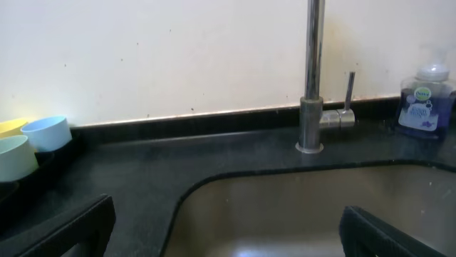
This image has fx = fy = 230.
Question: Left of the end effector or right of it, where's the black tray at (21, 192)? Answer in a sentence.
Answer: To center on the black tray, the arm must translate left.

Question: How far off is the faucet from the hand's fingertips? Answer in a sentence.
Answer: The separation between the fingertips and the faucet measures 33.1cm.

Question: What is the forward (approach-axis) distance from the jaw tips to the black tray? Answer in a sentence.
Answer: Along where the gripper points, the separation between its tips and the black tray is 18.9cm.

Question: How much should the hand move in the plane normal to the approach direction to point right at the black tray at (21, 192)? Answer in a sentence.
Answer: To line the gripper up with the black tray at (21, 192) in its own frame, it should move 31.4cm to the left and 17.2cm down.

